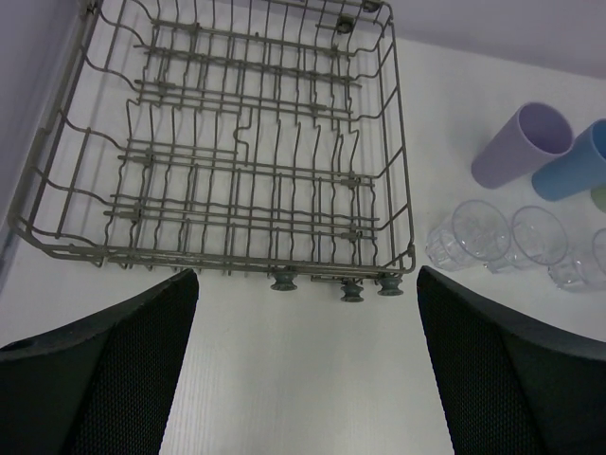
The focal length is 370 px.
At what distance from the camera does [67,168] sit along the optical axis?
0.479 meters

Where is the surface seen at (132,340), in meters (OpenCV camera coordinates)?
(-0.047, 0.030, 0.098)

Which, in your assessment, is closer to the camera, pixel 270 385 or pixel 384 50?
pixel 270 385

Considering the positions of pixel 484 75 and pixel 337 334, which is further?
pixel 484 75

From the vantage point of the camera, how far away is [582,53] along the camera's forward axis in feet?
2.348

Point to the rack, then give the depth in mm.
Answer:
(305,264), 402 mm

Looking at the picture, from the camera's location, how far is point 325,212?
529 millimetres

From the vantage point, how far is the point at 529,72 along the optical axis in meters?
0.721

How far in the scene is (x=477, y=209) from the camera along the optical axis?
48.3cm

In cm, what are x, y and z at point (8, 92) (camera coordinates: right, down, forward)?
(-38.1, -17.3, 46.5)

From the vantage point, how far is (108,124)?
1.681 feet

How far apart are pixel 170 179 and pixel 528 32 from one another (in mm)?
684

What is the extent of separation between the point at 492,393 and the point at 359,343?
16.00 inches

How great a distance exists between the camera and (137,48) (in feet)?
1.851

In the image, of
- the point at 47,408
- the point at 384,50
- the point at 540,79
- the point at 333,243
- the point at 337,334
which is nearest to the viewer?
the point at 47,408

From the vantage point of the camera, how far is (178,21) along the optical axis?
0.597 metres

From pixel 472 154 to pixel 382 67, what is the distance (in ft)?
0.714

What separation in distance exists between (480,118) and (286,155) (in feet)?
1.189
